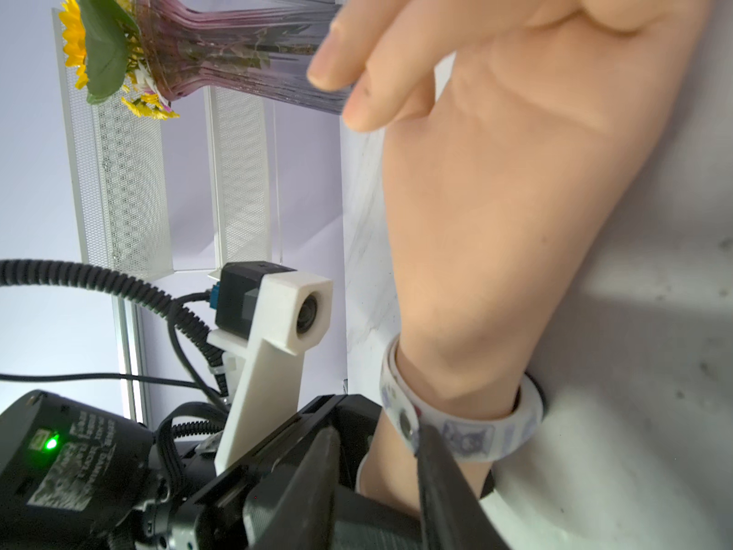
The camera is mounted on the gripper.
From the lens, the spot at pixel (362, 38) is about 7.3 cm away.
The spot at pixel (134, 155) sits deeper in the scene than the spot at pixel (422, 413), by 42.7 cm.
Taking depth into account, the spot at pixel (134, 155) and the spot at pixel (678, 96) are 66.4 cm apart.
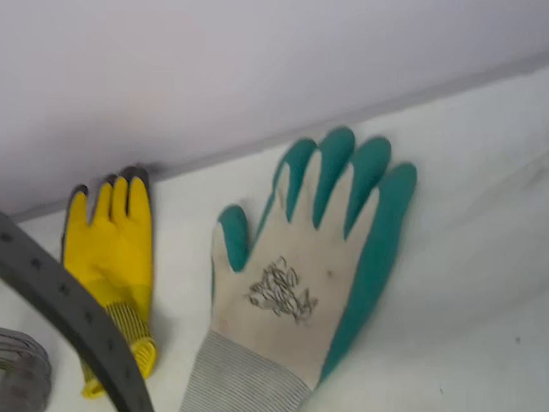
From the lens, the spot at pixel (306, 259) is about 27.8 cm away.
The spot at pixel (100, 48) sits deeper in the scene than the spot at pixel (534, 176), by 6.4 cm.
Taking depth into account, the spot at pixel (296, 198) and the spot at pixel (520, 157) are 12.0 cm apart.
